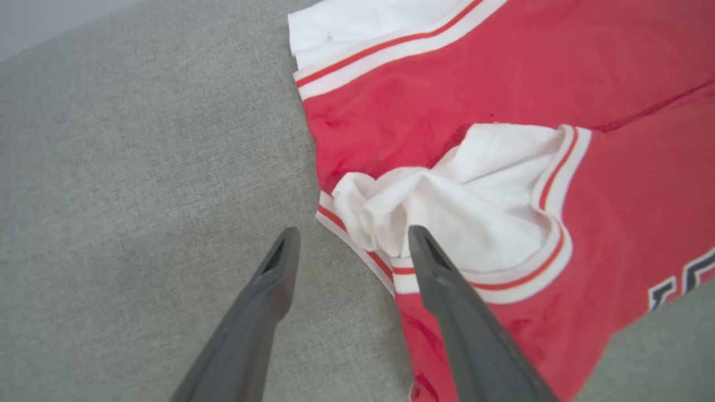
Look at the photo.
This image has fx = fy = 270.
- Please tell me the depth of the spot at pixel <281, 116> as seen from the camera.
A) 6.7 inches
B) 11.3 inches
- A) 6.7 inches
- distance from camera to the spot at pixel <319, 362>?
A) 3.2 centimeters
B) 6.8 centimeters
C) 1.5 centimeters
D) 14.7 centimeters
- D) 14.7 centimeters
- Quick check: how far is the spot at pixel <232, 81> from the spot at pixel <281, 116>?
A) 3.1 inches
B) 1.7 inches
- B) 1.7 inches
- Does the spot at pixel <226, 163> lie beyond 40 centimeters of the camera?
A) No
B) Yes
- A) No
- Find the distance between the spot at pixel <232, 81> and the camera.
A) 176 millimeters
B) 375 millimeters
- A) 176 millimeters
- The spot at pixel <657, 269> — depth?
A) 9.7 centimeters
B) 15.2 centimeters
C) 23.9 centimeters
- B) 15.2 centimeters
